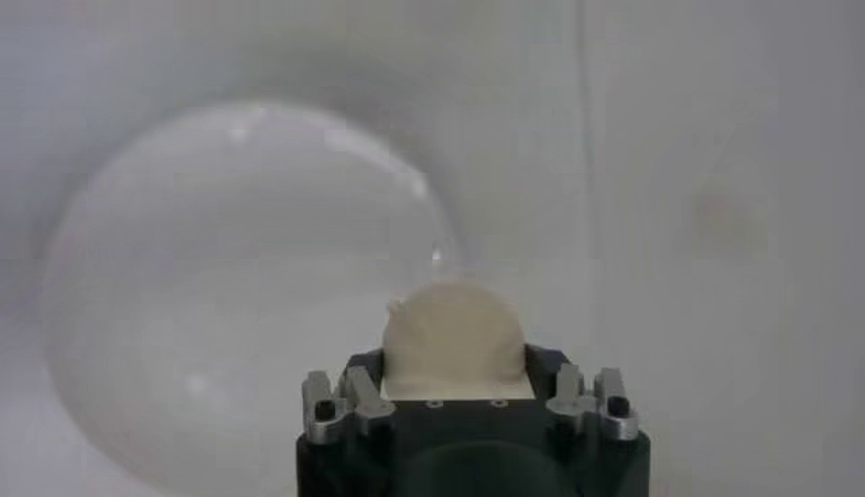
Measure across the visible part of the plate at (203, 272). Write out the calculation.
Actual size ≈ 30.6 cm
Opposite edges: (112, 455), (336, 116)
Size in pixels = √((336 − 112)² + (455 − 116)²) = 406 px
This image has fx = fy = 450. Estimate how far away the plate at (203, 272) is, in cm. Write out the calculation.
Depth = focal length × actual size / size in pixels = 450 × 30.6 / 406 = 33.9 cm
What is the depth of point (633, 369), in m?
0.483
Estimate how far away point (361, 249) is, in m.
0.386
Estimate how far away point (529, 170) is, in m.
0.463
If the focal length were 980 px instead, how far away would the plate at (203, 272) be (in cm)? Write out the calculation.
Depth = focal length × actual size / size in pixels = 980 × 30.6 / 406 = 73.9 cm
